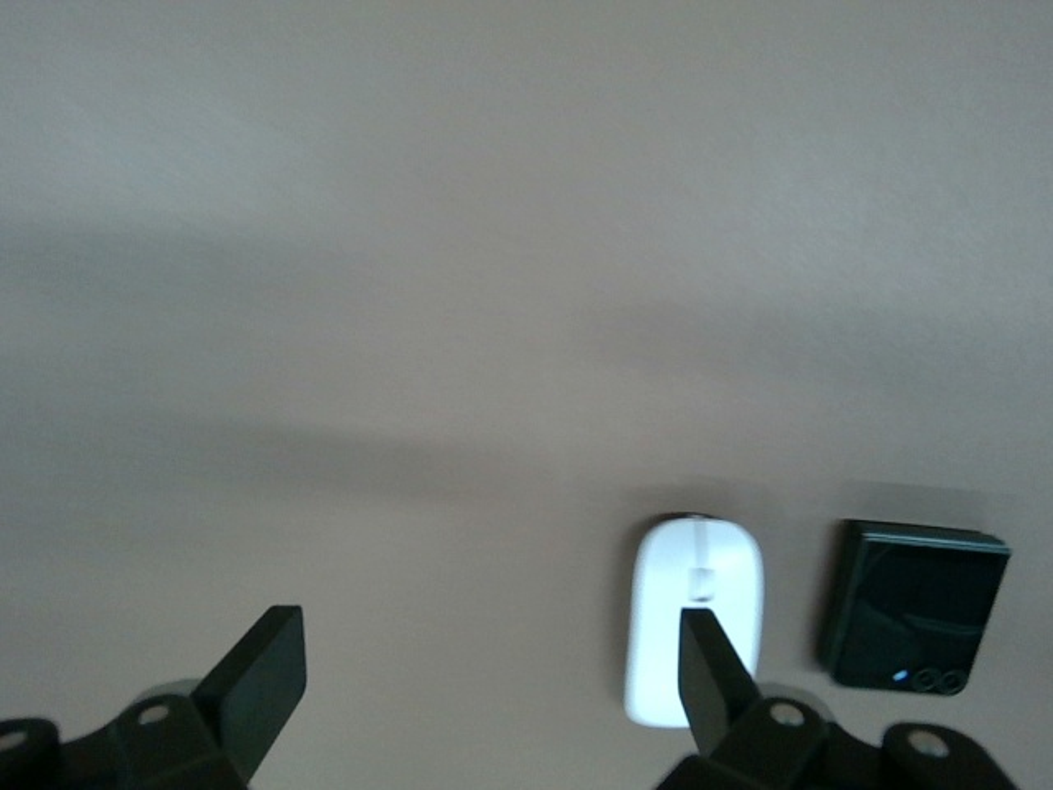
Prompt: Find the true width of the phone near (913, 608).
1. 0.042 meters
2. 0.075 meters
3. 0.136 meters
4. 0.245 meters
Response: 2

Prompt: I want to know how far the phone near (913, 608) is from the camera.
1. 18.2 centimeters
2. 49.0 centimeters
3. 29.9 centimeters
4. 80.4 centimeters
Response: 3

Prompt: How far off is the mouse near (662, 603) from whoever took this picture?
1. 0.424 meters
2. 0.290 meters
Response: 2

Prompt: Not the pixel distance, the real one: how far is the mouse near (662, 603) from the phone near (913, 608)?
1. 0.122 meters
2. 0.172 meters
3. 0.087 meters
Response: 1

